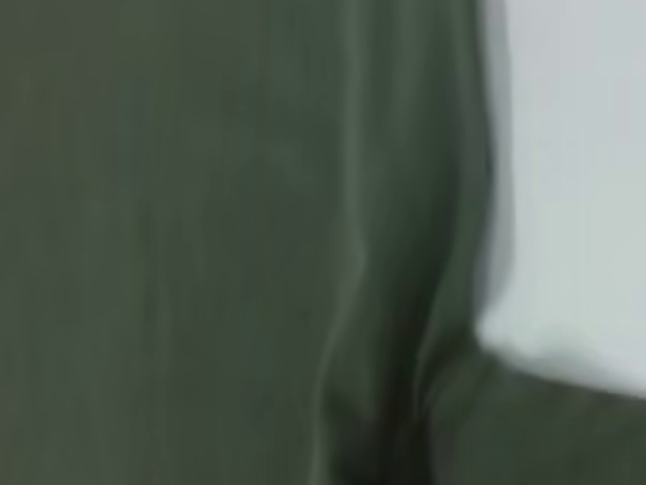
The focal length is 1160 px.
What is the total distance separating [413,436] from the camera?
0.902 feet

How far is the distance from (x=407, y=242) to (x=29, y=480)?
5.98 inches

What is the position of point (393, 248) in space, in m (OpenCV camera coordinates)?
(0.018, 0.001, 0.288)

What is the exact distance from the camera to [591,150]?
282 mm

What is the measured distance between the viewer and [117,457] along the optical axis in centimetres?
34.3

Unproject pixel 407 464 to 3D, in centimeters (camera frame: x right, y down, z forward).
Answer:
(2.0, 5.3, 27.3)

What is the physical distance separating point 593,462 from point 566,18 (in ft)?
0.380

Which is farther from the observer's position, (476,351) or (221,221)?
(221,221)

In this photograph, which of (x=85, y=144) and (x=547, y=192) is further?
(x=85, y=144)

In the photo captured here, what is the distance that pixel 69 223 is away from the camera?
388 millimetres

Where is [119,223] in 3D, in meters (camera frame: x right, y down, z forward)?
(-0.065, -0.006, 0.374)

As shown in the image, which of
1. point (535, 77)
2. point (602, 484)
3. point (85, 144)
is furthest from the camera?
point (85, 144)

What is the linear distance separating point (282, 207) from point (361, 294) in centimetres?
6.0

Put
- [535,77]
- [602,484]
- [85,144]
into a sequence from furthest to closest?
[85,144] > [535,77] > [602,484]

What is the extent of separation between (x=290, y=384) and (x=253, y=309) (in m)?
0.027

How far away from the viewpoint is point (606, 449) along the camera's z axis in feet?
0.829

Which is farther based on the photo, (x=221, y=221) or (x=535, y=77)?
(x=221, y=221)

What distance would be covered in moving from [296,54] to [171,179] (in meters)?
0.056

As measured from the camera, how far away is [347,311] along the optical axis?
0.931ft

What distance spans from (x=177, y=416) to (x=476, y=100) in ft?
0.404

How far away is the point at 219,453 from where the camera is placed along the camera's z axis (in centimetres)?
32.0

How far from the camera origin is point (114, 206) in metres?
0.378

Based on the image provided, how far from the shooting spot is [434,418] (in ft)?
0.903
